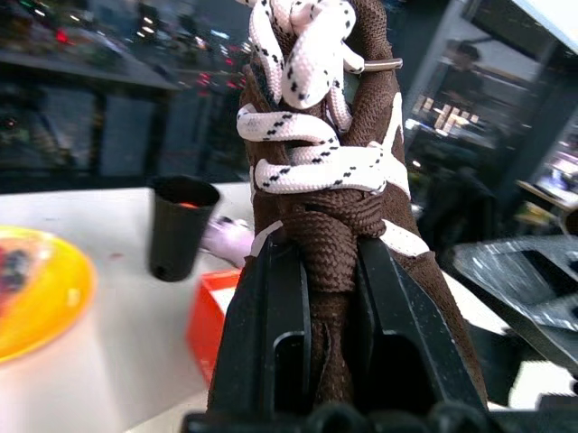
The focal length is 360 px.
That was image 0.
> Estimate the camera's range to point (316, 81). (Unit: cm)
7.4 cm from the camera.
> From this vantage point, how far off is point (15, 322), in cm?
The depth is 29.7 cm.
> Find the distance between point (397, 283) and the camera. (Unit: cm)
Its depth is about 6.6 cm.
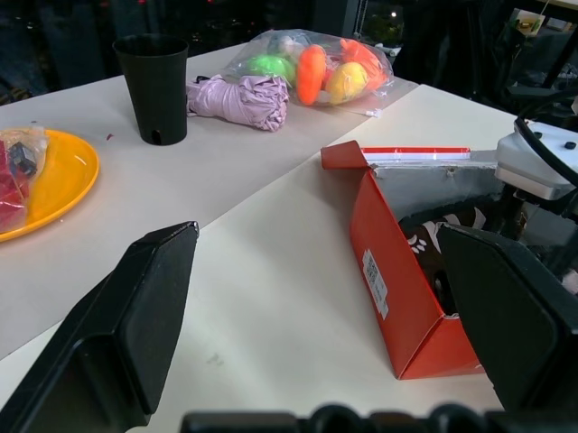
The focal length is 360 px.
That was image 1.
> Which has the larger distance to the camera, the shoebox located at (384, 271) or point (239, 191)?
That's point (239, 191).
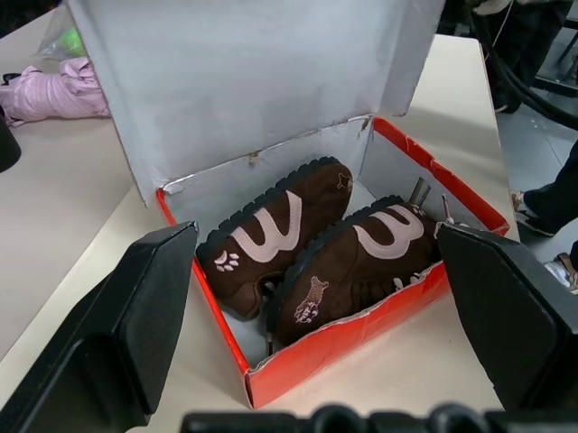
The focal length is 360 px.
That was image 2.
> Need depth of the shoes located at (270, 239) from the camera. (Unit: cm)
It's about 22.3 cm away.
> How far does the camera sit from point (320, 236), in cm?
Looks like 21.8 cm.
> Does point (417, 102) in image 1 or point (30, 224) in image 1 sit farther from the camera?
The farther one is point (417, 102) in image 1.
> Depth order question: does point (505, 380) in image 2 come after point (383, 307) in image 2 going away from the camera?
Nope.
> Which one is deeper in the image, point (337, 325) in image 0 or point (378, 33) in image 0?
The farther one is point (378, 33) in image 0.
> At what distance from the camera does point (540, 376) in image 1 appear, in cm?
Point (540, 376) in image 1 sits about 6.3 cm away.
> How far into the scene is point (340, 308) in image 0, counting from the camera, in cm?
That's 6.8 cm.
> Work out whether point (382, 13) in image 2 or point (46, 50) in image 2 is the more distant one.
That's point (46, 50) in image 2.
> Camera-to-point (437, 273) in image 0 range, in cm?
Roughly 10.9 cm from the viewpoint.
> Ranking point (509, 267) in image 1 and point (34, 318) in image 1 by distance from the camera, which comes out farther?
I think point (34, 318) in image 1.
